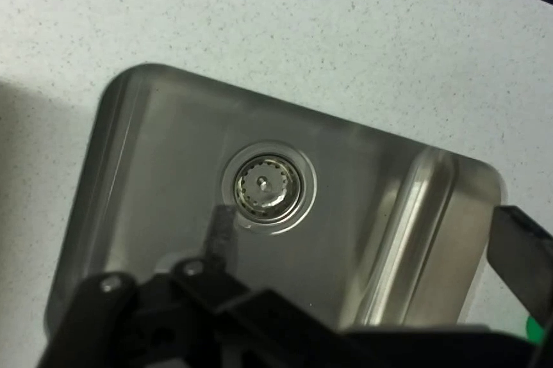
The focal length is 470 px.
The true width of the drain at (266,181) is 8.2 centimetres.
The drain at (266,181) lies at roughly 58.0 centimetres from the camera.
